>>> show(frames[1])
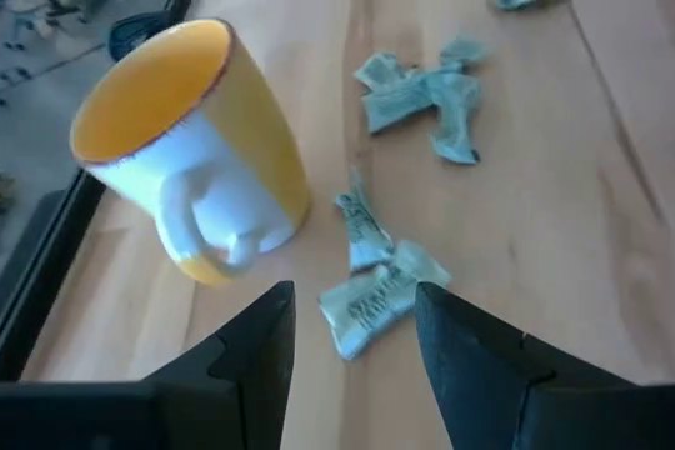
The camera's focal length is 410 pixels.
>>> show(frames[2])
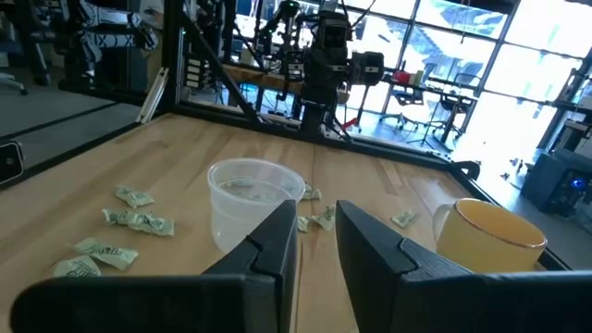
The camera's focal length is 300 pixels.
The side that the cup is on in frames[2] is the right.
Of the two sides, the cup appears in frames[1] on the left.
